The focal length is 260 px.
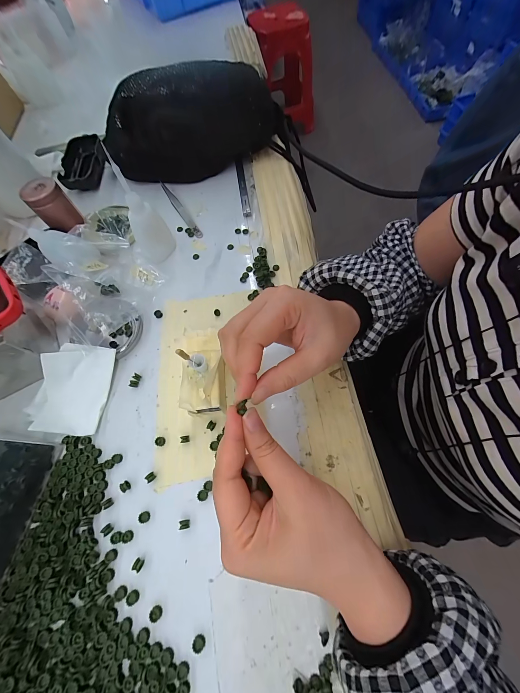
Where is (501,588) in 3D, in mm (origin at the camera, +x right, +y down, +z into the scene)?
(749, 751, 809)

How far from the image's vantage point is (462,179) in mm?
665

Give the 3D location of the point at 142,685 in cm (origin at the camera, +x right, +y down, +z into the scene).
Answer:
(-8.2, 23.8, 18.3)

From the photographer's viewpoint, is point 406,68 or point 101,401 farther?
point 406,68

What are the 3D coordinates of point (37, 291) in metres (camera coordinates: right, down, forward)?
(-0.269, -0.067, 0.315)

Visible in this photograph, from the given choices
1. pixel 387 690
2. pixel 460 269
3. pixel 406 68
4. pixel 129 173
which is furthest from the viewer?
pixel 406 68

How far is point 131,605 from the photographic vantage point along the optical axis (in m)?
0.203

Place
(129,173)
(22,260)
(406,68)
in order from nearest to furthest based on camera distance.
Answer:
(22,260) < (129,173) < (406,68)

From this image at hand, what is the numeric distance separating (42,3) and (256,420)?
3.176 ft

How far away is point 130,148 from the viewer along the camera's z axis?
1.190 ft

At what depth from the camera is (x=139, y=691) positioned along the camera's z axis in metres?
0.182

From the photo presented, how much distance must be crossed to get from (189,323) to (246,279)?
0.088 m

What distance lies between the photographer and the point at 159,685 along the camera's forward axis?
0.182m

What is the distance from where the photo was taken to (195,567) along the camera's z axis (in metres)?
0.212

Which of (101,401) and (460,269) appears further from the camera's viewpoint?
(101,401)

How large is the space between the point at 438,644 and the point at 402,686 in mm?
25

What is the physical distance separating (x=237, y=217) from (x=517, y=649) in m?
1.318

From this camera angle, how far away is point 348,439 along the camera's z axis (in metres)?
0.241

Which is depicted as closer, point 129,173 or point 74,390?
point 74,390

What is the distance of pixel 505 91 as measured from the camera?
54.7 cm

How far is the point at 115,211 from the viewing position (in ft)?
1.230

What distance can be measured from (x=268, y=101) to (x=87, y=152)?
1.009 ft

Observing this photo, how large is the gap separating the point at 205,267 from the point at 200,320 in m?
0.078
